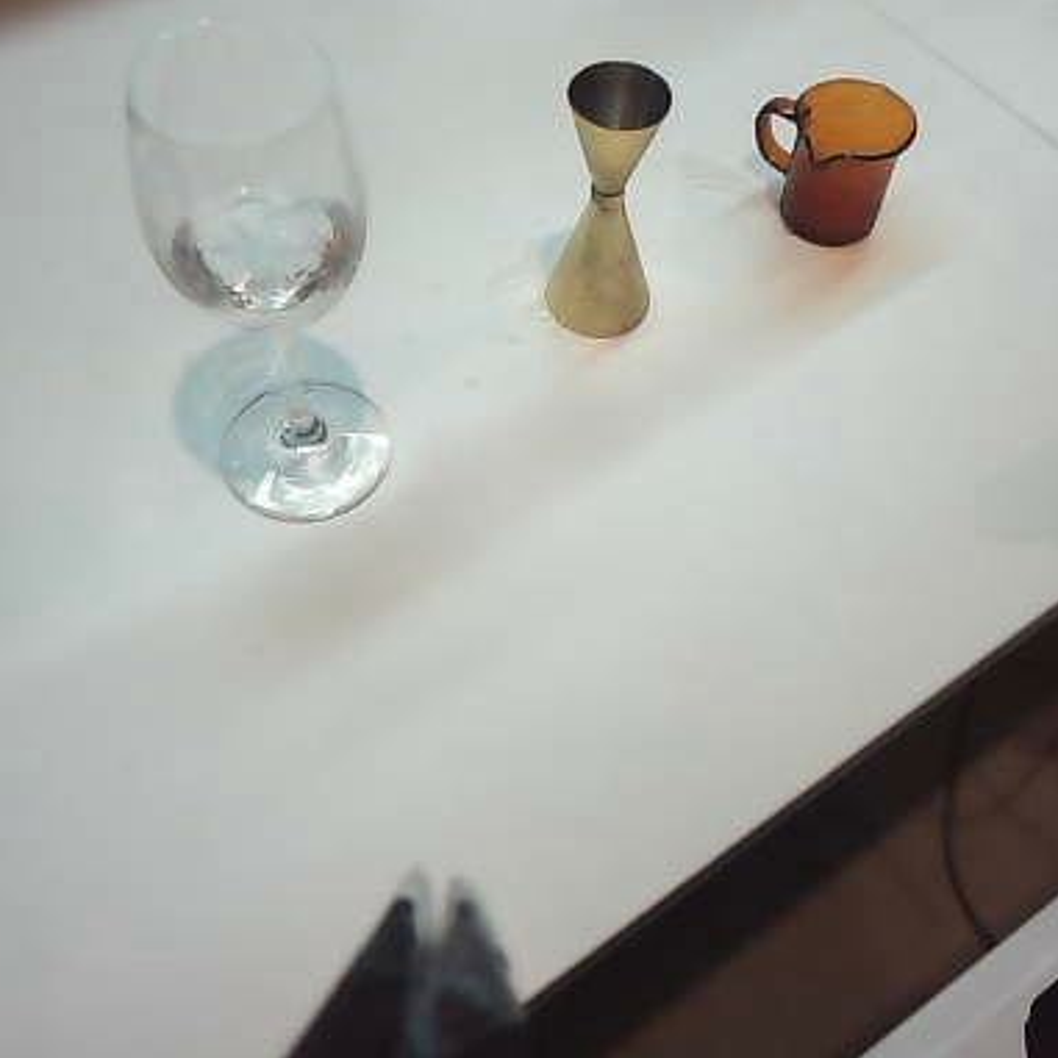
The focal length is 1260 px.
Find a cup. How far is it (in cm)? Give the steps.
Position in the image: (853, 126)
Edge pixels: (821, 85), (870, 233)
Span in pixels = sqrt((870 - 821)^2 + (233 - 85)^2) = 156 px
True span ≈ 7.8 cm
Distance = focal length * true span / span in pixels = 1260 * 7.8 / 156 = 63.0 cm
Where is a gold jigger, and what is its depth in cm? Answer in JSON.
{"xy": [620, 104], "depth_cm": 52.6}
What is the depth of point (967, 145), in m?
0.694
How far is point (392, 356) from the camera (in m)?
0.595
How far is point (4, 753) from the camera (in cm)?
47.7
